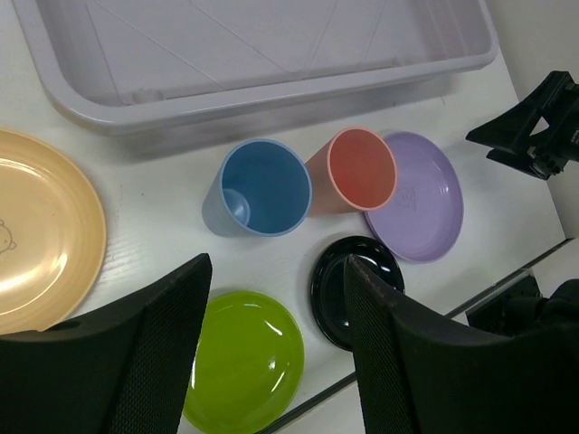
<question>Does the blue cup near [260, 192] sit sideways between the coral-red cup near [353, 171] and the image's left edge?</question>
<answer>yes</answer>
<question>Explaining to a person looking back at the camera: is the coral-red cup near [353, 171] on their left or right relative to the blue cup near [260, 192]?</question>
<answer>left</answer>
